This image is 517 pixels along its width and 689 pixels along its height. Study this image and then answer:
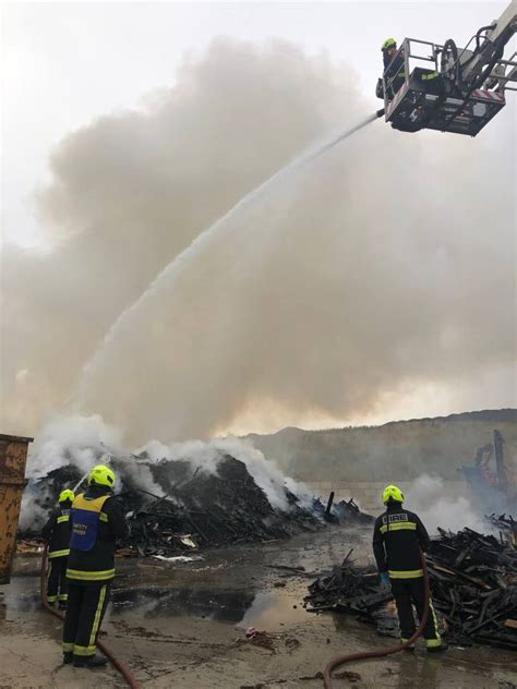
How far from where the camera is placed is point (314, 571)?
9914 millimetres

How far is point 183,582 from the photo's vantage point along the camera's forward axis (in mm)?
8703

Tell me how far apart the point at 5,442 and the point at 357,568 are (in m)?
6.61

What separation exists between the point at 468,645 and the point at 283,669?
2.35 metres

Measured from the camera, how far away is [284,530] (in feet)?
50.6

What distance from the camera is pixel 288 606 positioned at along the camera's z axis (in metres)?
7.14

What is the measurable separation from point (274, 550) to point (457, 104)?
1167 centimetres

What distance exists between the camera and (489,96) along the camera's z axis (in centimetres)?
1020

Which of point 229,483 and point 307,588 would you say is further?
point 229,483

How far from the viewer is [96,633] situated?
172 inches

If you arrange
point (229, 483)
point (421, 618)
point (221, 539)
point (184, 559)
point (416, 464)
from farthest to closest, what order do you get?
1. point (416, 464)
2. point (229, 483)
3. point (221, 539)
4. point (184, 559)
5. point (421, 618)

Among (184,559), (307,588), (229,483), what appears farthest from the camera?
(229,483)

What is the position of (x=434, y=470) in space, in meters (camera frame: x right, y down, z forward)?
(19.34, 13.83, 52.72)

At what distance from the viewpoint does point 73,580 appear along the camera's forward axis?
4316 millimetres

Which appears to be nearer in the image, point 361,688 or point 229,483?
point 361,688

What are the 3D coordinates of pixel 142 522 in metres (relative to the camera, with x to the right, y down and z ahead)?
(-3.01, 4.62, 12.44)

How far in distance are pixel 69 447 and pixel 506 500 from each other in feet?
63.0

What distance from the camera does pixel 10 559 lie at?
5738 mm

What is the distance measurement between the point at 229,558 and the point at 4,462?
7.15 m

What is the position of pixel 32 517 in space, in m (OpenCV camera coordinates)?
(-5.88, 4.49, 12.48)

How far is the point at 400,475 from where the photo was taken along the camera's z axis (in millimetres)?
53969

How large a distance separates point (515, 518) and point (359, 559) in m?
12.9

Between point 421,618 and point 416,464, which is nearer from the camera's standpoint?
point 421,618
